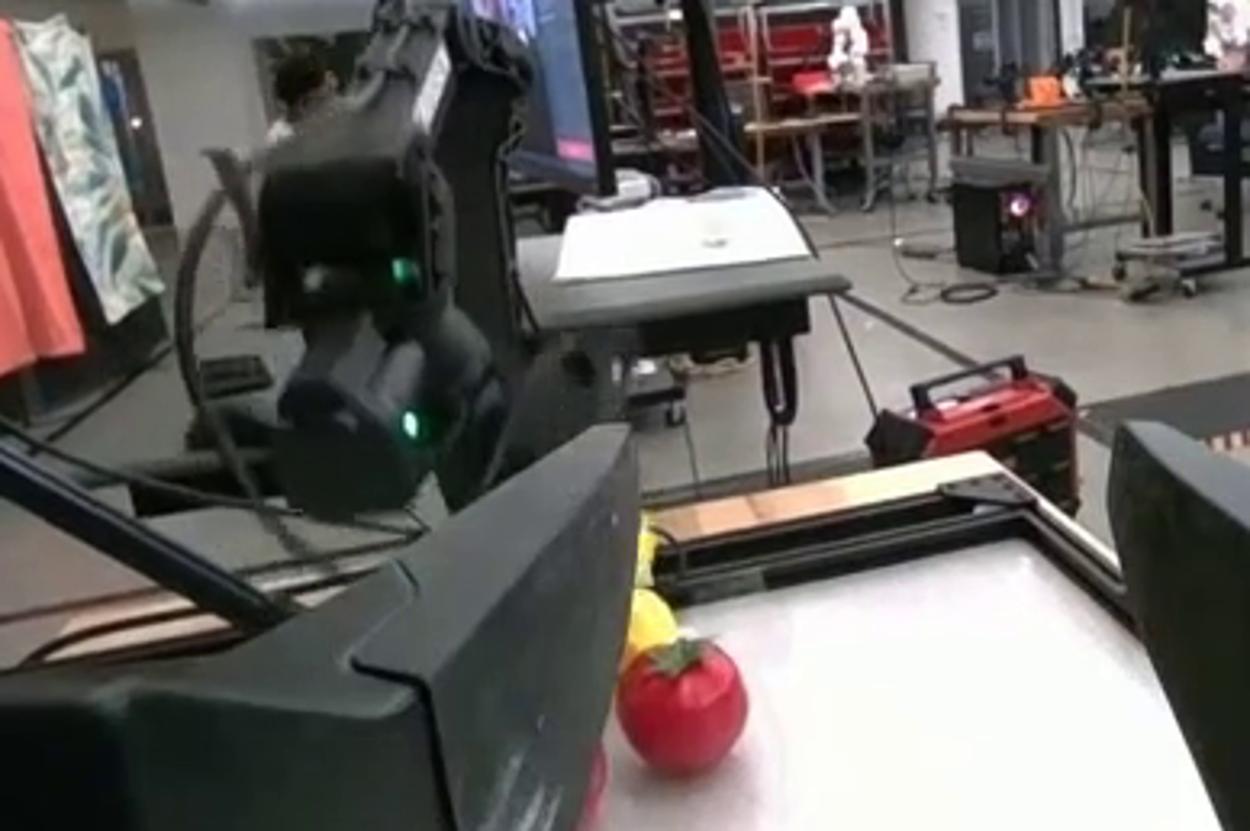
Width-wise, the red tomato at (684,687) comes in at 66 millimeters.
